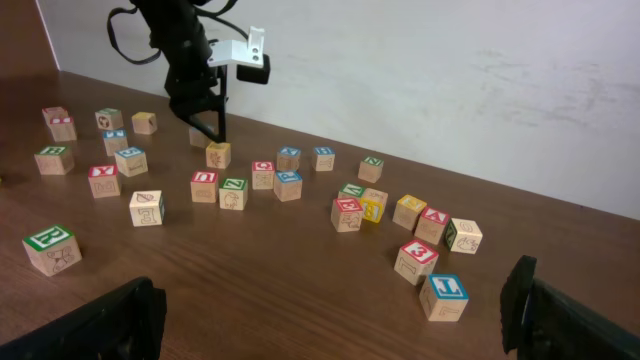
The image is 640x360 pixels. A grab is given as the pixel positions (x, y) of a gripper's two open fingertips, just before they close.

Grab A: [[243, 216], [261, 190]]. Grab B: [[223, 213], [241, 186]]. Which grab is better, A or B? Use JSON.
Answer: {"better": "B", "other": "slips"}

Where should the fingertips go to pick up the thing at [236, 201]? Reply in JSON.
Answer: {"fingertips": [[213, 210], [251, 189]]}

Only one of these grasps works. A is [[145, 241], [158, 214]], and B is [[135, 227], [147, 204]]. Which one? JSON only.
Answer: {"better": "B", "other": "finger_hits_object"}

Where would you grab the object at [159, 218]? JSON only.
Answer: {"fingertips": [[124, 216], [173, 213]]}

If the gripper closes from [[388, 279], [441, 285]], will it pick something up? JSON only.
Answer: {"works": false, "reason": "finger_hits_object"}

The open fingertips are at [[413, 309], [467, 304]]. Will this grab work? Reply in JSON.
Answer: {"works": true}

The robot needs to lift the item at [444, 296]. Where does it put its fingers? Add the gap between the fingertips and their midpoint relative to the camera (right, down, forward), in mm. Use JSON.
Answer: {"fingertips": [[409, 306], [470, 303]], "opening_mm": 63, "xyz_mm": [118, 120, 308]}

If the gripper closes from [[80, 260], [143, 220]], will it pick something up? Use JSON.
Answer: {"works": false, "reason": "finger_hits_object"}

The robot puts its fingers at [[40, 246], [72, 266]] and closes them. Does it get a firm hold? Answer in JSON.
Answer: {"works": true}

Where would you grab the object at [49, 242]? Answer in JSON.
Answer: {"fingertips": [[4, 259], [105, 250]]}

